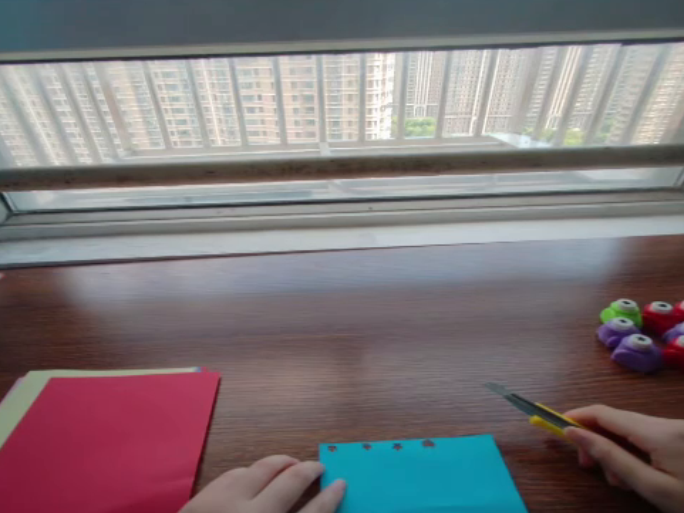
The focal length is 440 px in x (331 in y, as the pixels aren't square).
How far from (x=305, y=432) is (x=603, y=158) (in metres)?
0.573

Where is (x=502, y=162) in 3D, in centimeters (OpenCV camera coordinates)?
(20.2, -15.7, 58.6)

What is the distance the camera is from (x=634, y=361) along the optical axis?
0.388m

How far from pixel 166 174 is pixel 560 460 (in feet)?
1.773

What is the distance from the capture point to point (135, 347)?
16.56 inches

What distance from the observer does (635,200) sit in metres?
0.760

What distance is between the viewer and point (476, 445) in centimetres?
31.1

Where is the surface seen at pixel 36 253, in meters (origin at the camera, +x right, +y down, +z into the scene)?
(-0.446, -0.005, 0.613)

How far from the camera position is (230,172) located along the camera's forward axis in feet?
1.814

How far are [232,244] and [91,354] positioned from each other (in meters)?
0.285

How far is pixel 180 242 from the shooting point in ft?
2.092

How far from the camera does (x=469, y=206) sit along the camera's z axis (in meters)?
0.776

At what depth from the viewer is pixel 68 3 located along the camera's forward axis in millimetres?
484

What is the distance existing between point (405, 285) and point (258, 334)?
201 millimetres

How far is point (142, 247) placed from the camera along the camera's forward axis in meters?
0.626

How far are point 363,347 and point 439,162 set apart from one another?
0.330 metres

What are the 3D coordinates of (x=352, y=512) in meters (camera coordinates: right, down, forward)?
(0.006, 0.207, 0.263)

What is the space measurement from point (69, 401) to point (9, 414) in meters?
0.043
